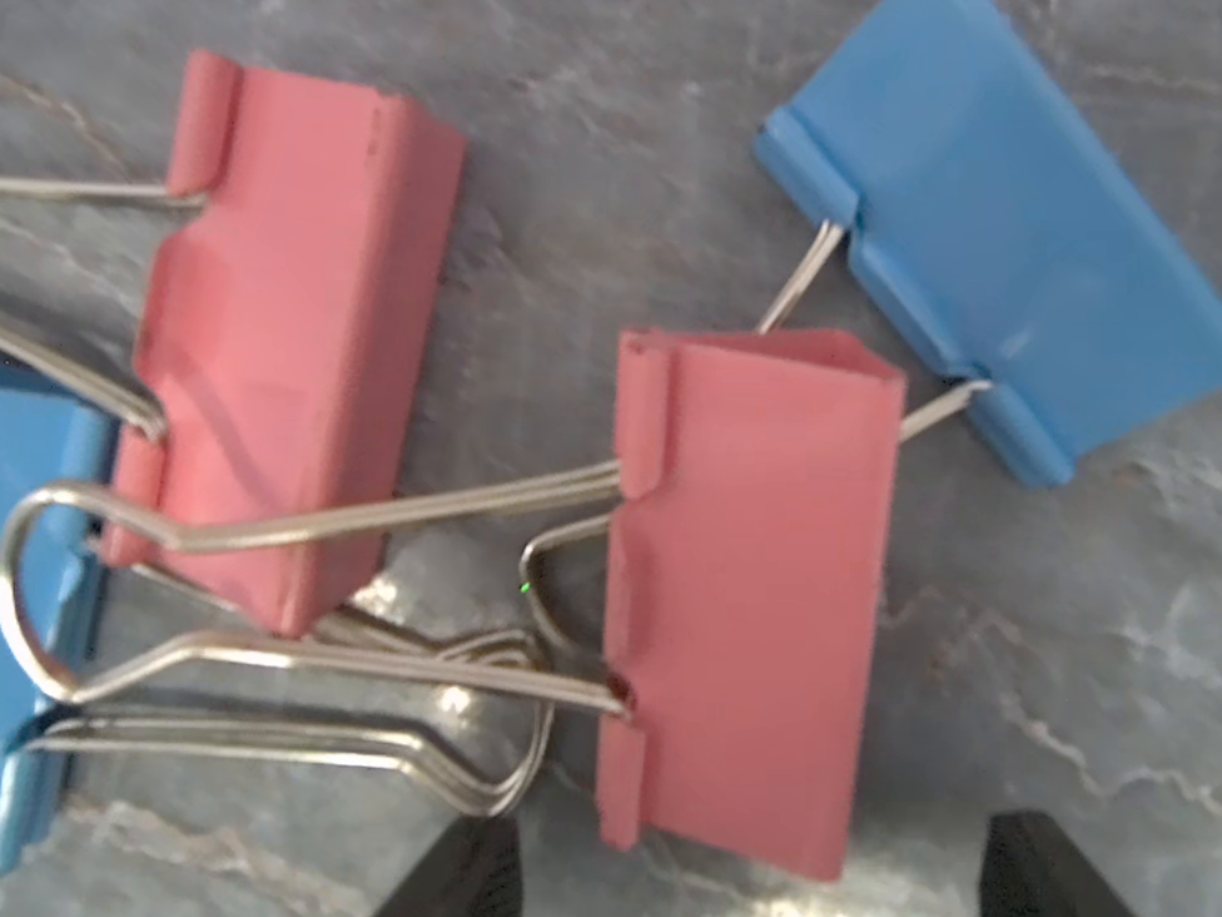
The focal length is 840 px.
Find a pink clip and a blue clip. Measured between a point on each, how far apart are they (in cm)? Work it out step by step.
Pink clip: at (755, 419), depth ≈ 8.0 cm
Blue clip: at (1022, 262), depth ≈ 9.1 cm
Offset in the image plane ≈ 3.3 cm
Depth offset = 9.1 - 8.0 = 1.1 cm
Distance = √(offset in the image plane² + depth offset²) = √(3.3² + 1.1²) = 3.5 cm
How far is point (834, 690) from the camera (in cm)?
8.2
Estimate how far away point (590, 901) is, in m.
0.106
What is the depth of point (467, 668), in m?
0.096
